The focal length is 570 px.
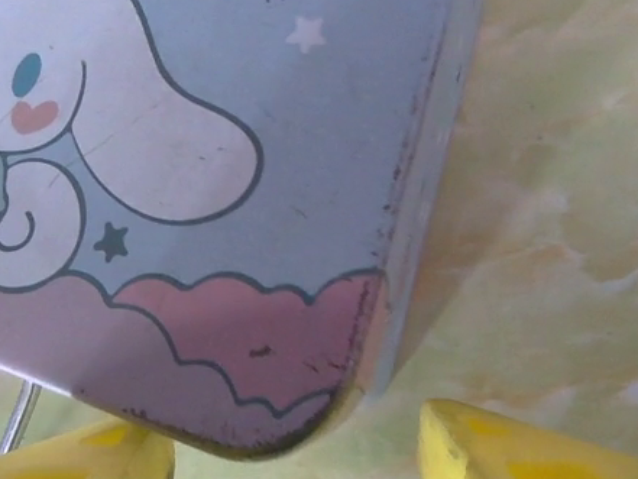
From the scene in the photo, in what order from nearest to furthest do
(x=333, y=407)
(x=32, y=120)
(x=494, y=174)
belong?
(x=333, y=407), (x=32, y=120), (x=494, y=174)

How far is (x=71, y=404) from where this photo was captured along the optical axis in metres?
0.16

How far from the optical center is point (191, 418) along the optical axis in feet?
0.24

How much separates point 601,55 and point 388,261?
11.1 centimetres

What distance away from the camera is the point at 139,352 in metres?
0.08

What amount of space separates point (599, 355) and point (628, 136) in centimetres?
5.4

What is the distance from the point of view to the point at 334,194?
7.5cm

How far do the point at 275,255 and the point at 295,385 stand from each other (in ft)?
0.06

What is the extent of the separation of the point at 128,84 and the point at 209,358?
0.148 feet

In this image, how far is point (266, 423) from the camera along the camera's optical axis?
70 mm

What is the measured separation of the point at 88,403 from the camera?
7.6 cm

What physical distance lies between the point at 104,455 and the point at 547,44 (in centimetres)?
14.4

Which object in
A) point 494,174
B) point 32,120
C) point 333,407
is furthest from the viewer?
point 494,174

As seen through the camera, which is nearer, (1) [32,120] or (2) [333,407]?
(2) [333,407]

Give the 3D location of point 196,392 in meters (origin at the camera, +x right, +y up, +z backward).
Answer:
(-0.016, -0.020, -0.073)

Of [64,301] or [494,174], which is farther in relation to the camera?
[494,174]

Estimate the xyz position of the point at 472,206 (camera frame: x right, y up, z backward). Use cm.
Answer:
(3.9, 0.9, -14.6)

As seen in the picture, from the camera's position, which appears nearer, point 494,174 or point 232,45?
point 232,45

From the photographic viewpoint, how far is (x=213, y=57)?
0.08 meters

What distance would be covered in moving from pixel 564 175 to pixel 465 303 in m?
0.04

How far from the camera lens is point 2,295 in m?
0.08

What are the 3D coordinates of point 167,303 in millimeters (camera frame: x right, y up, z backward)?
(-21, -9, -77)

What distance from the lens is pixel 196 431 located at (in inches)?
2.83
